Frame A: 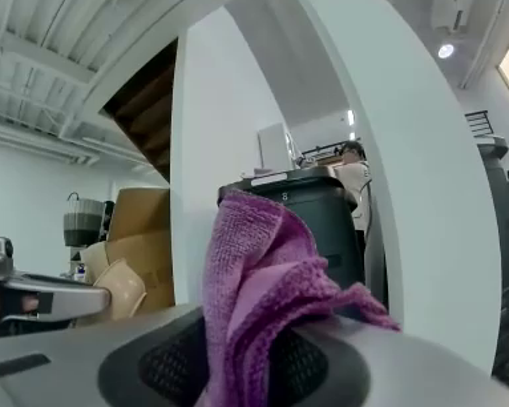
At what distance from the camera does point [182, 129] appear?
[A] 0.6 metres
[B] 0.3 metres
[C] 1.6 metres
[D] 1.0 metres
[D] 1.0 metres
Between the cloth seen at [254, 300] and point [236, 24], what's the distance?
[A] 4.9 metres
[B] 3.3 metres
[B] 3.3 metres
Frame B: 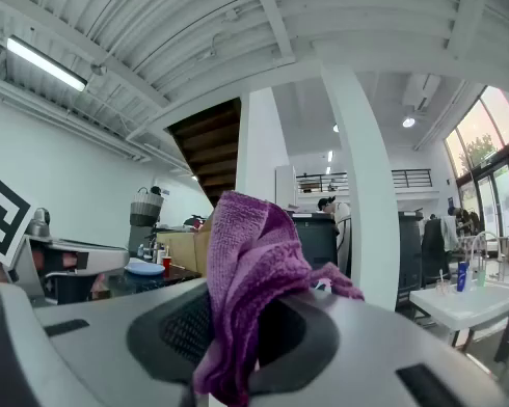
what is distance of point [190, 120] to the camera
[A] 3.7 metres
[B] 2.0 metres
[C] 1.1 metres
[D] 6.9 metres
[B] 2.0 metres
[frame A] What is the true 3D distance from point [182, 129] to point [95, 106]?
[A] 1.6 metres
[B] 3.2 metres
[A] 1.6 metres
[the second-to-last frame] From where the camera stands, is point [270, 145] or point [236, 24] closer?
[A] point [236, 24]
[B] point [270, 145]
[B] point [270, 145]
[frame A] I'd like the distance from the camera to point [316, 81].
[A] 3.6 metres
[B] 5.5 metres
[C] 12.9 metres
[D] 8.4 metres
[A] 3.6 metres
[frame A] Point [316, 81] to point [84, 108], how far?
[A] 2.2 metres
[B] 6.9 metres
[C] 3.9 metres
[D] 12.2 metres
[C] 3.9 metres
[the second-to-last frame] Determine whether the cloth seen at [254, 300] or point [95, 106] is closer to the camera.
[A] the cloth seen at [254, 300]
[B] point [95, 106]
[A] the cloth seen at [254, 300]
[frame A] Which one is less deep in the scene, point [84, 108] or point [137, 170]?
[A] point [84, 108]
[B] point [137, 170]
[A] point [84, 108]
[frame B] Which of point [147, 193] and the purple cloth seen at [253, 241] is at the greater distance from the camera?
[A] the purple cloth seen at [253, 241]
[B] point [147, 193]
[B] point [147, 193]
